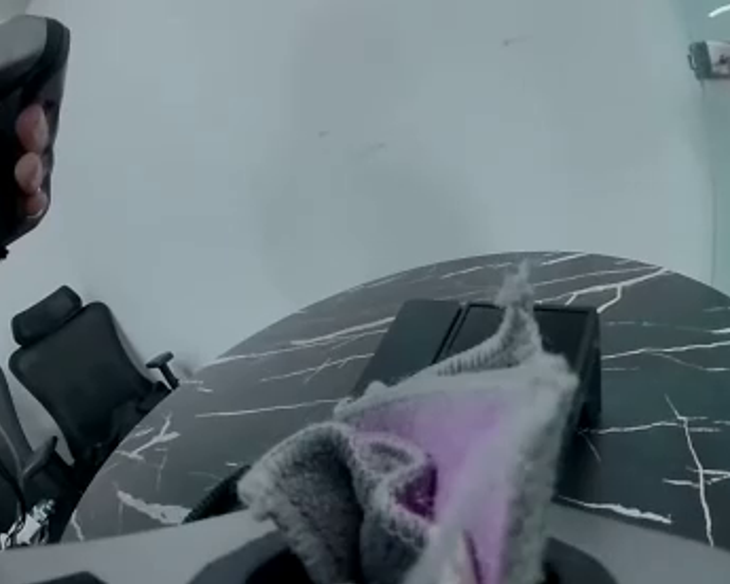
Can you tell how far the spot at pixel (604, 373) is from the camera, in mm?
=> 205 mm
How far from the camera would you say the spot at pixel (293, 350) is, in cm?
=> 49.2 cm
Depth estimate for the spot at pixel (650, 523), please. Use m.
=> 0.096 m
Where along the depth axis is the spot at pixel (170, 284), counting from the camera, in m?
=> 1.180 m
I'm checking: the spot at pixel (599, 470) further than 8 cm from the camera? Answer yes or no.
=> yes
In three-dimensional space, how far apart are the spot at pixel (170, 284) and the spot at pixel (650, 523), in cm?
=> 141.8 cm
